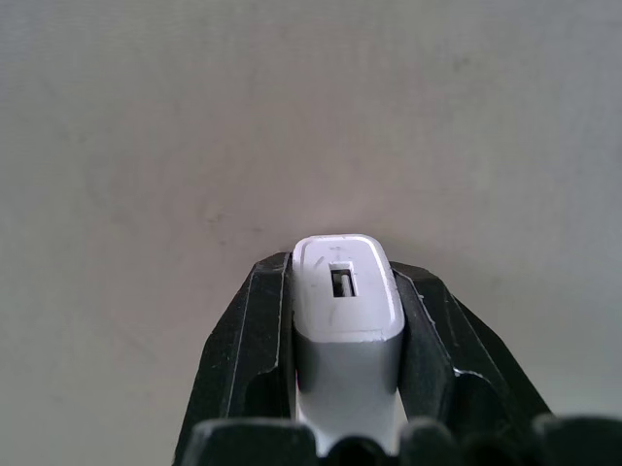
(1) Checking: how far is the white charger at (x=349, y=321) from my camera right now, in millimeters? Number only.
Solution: 77
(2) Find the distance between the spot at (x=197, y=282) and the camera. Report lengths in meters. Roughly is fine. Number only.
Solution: 0.11
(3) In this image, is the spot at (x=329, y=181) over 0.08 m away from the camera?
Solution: yes
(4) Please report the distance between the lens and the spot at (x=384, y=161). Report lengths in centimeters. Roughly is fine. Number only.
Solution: 10
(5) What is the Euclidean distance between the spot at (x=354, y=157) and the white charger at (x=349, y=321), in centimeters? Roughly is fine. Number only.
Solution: 4
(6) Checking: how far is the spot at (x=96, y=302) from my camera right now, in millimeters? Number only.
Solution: 109
